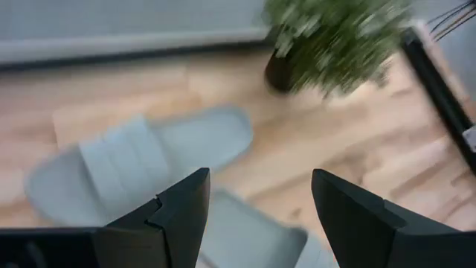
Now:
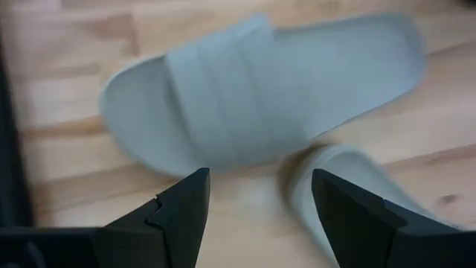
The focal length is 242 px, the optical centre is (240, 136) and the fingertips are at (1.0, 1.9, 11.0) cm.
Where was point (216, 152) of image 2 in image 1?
[116, 203]
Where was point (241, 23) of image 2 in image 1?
[130, 121]
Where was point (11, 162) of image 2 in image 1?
out of view
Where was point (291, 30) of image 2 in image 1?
[167, 120]
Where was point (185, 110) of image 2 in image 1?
[94, 178]
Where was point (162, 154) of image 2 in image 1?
[78, 213]
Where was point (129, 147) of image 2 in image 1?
[49, 212]
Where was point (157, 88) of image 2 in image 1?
[74, 168]
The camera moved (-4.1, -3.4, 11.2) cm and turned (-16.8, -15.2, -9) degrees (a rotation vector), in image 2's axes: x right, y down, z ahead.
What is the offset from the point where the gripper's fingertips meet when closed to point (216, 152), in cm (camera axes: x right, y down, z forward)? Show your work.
Match in image 1: (116, 203)
Lens distortion: small
Corrected for the turn = (116, 203) rotated by (16.8, 15.2, 9) degrees = (189, 115)
Disparity in y = 115 - 152 = -37 px
Pixels from centre = 115 - 136 = -21 px
Depth = (focal length * move down - pixels from centre * move ahead) / disparity = (242 * (-3.4) - (-21) * 11.2) / (-37) = (-822.8 - (-235.2)) / (-37) = -587.6 / (-37) = 15.9 cm
Right of the camera = (x - centre x) * depth / focal length = (216 - 240) * 15.9 / 242 = -1.6 cm
Down from the camera = (y - centre y) * depth / focal length = (152 - 136) * 15.9 / 242 = 1.1 cm
Offset = (right, down, depth) - fingertips = (-1.6, 1.1, 15.9) - (1.0, 1.9, 11.0) = (-2.6, -0.8, 4.9) cm
Between the fingers? no
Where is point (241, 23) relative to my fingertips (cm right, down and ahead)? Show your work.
Match in image 1: (130, 121)
Lens distortion: small
Corrected for the turn = (130, 121) rotated by (16.8, 15.2, 9) degrees = (205, 38)
Disparity in x = 205 - 241 = -36 px
Pixels from centre = 205 - 240 = -35 px
Depth = (focal length * move right - pixels from centre * move ahead) / disparity = (242 * (-4.1) - (-35) * 11.2) / (-36) = (-992.2 - (-392)) / (-36) = -600.2 / (-36) = 16.7 cm
Right of the camera = (x - centre x) * depth / focal length = (241 - 240) * 16.7 / 242 = 0.1 cm
Down from the camera = (y - centre y) * depth / focal length = (23 - 136) * 16.7 / 242 = -7.8 cm
Offset = (right, down, depth) - fingertips = (0.1, -7.8, 16.7) - (1.0, 1.9, 11.0) = (-0.9, -9.7, 5.7) cm
Between the fingers? no
